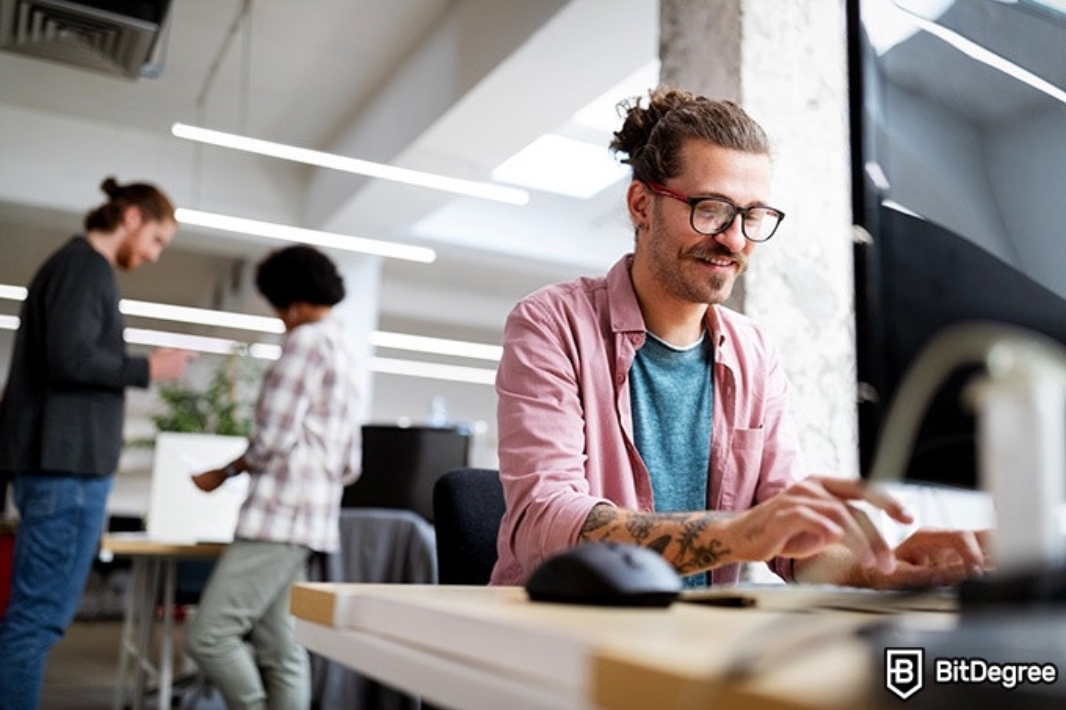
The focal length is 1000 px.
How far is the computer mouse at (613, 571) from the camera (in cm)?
61.4
